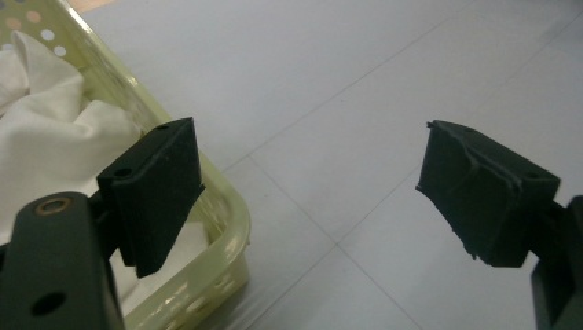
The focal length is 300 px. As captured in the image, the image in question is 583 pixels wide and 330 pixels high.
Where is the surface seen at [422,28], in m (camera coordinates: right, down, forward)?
(0.138, -0.144, 0.312)

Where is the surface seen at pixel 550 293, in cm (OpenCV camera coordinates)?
(5.4, 2.7, 6.2)

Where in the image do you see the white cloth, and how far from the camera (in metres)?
(55, 129), 0.180 metres

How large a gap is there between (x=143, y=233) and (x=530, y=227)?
0.094m

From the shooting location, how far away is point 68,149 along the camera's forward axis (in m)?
0.185

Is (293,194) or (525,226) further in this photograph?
(293,194)

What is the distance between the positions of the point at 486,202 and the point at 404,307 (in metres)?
0.111

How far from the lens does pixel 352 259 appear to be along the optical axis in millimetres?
178

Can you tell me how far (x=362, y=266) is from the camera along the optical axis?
0.176 m

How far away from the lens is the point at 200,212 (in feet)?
0.624

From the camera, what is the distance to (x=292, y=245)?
183 mm

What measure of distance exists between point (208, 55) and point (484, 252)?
285mm

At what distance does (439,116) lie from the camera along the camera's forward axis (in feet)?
0.793

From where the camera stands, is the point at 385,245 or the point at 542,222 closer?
the point at 542,222

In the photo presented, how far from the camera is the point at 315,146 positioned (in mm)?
226

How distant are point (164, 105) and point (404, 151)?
0.201m

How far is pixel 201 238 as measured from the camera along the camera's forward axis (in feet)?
0.577

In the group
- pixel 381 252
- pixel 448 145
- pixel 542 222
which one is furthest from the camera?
pixel 381 252
